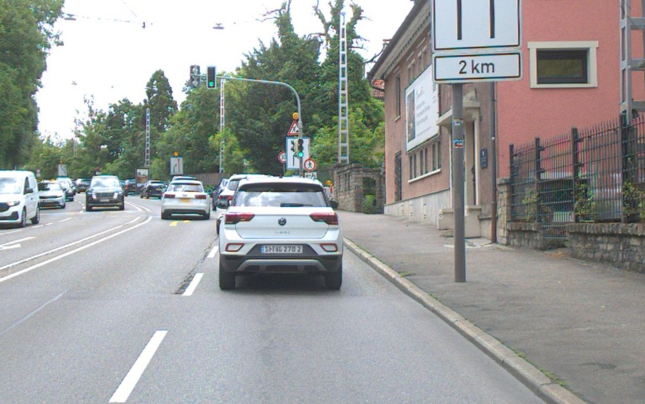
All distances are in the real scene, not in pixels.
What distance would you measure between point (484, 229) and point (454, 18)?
9.58m

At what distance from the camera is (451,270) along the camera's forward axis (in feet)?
48.8

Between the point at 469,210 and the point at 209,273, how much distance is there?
9823 mm

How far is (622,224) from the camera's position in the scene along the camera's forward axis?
44.6ft

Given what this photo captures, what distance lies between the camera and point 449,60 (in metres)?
15.5

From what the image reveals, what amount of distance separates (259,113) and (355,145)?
7774 mm

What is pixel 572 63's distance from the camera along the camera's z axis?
23863 mm

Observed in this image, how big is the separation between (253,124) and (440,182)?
28.9m

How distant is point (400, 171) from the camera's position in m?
35.4

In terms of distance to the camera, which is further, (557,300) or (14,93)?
(14,93)

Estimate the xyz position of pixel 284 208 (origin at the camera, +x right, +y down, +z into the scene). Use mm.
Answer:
(-505, 81, 12449)

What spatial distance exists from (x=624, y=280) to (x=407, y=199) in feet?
67.1

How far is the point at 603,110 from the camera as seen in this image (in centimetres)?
2033

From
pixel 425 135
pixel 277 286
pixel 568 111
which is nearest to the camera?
pixel 277 286

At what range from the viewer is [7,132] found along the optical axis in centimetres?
4559

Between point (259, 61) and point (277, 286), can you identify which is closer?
point (277, 286)

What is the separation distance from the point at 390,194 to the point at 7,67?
23.7 metres

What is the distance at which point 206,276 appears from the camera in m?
15.1

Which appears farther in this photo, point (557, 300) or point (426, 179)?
point (426, 179)

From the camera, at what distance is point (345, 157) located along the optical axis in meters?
44.6

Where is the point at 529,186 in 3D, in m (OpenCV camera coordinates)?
(4.19, -0.30, 19.03)

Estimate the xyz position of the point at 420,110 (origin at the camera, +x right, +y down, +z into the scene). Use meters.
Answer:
(3.13, -2.81, 30.03)

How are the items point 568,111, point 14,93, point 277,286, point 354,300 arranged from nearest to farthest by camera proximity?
point 354,300
point 277,286
point 568,111
point 14,93
